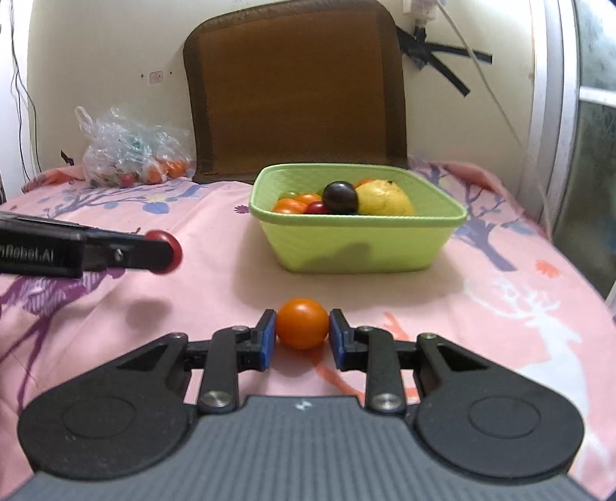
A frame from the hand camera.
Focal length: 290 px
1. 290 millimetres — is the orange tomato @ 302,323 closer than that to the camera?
yes
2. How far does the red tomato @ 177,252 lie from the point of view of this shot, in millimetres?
It's 162 millimetres away.
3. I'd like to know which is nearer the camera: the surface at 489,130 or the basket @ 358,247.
The basket @ 358,247 is closer to the camera.
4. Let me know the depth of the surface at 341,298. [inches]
That's 7.7 inches.
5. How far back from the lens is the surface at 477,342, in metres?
Somewhere near 0.153 metres.
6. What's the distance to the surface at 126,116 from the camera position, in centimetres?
Around 49.0 centimetres.
